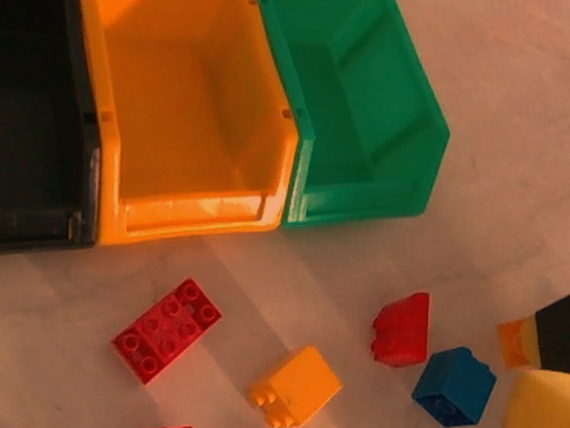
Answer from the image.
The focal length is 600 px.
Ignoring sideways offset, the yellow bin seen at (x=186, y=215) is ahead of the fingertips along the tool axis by 25.1cm.
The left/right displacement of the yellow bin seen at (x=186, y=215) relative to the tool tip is 0.8cm left.
